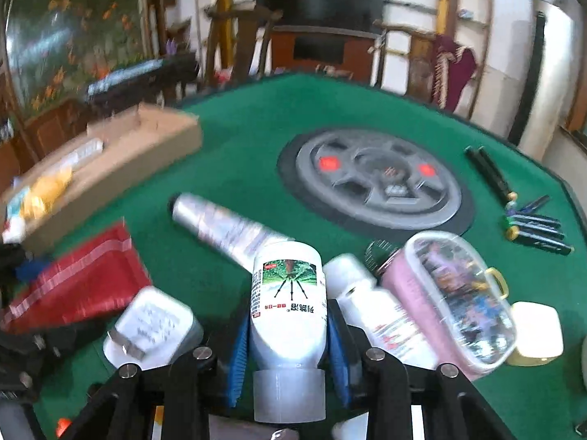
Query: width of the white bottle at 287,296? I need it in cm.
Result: about 3.0 centimetres
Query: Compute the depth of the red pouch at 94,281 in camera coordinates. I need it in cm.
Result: about 12.8 centimetres
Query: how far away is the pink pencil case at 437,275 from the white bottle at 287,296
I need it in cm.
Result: about 9.1 centimetres
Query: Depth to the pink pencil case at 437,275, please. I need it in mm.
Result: about 125 millimetres
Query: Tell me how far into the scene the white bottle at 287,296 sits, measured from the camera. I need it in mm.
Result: about 99 millimetres
